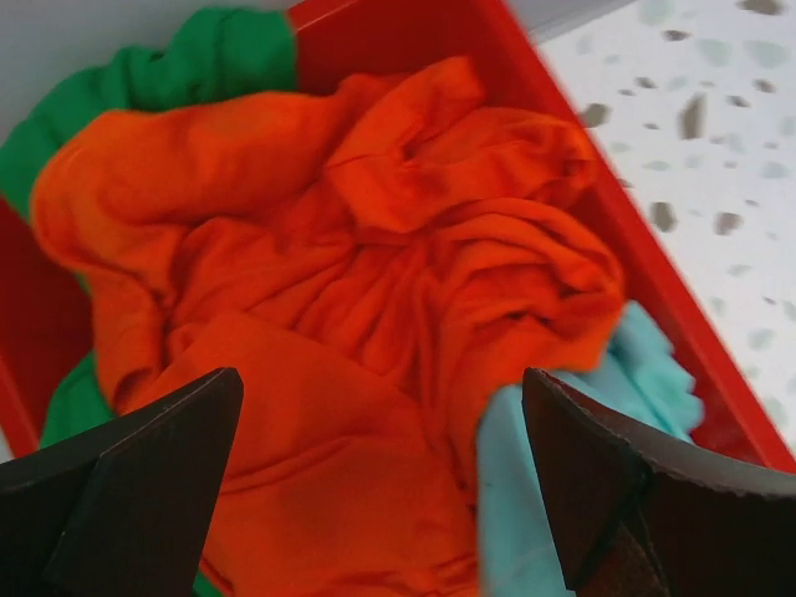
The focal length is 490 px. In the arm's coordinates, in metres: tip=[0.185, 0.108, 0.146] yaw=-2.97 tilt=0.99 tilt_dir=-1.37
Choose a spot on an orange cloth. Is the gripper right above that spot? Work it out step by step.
Orange cloth: pixel (366, 248)
Where the gripper would land: (389, 379)
Gap right in the picture ≈ -0.014 m
Gap up in the picture ≈ 0.065 m
Picture right, in the arm's axes = (cos(yaw), sin(yaw)) = (cos(-2.97), sin(-2.97)) = (-0.985, -0.171)
Picture up, in the arm's axes = (-sin(yaw), cos(yaw)) = (0.171, -0.985)
Move = gap right · picture right + gap up · picture up = -0.014 · (-0.985, -0.171) + 0.065 · (0.171, -0.985) = (0.025, -0.062) m
New position = tip + move = (0.185, 0.108) + (0.025, -0.062) = (0.210, 0.046) m
Length of the move = √(0.025² + (-0.062)²) = 0.067 m
Lined up (within 0.02 m)? 0.067 ≥ 0.02, so no
